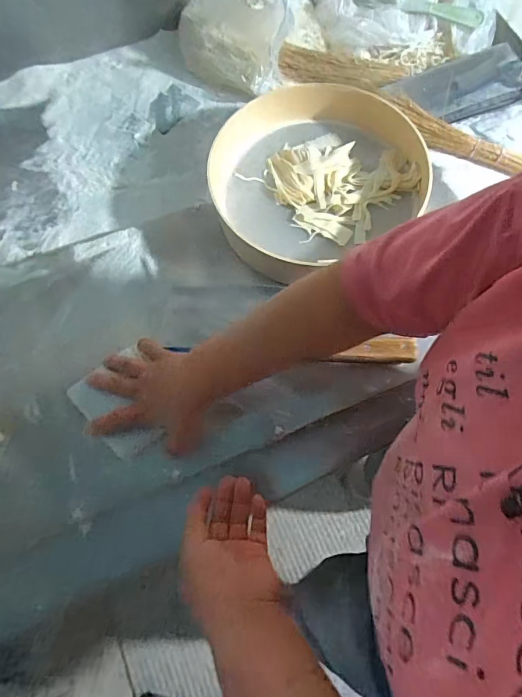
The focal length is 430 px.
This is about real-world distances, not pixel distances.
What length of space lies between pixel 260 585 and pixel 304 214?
16.79 inches

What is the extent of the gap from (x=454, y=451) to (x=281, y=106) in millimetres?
559

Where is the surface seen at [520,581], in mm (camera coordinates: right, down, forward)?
(114, 99, 193)

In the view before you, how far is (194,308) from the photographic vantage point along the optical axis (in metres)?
0.581

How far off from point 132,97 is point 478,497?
0.759 metres

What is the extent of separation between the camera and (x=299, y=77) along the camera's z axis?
639 mm

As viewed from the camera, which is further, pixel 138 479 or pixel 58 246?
pixel 58 246

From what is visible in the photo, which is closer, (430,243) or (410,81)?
(430,243)

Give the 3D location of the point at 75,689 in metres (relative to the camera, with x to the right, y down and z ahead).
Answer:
(-0.405, 0.753, 1.194)

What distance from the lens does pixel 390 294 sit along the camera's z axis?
31.1 centimetres

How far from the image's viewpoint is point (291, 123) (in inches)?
24.48

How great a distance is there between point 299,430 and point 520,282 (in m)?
0.363

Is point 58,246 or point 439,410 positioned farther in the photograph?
point 58,246

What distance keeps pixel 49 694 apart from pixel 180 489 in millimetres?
964

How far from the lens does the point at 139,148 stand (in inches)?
26.41

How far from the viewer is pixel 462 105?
1.951ft

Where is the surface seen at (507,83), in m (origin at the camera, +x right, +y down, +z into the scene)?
(0.393, -0.422, 0.581)

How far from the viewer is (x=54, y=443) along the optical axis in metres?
0.561

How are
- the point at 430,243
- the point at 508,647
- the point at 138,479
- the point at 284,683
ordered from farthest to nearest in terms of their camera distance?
the point at 138,479, the point at 284,683, the point at 430,243, the point at 508,647

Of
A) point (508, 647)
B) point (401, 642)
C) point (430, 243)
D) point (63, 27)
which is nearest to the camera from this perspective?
point (508, 647)

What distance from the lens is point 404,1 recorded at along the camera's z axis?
24.36 inches

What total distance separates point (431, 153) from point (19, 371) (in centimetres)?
63.5

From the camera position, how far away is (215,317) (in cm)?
58.0
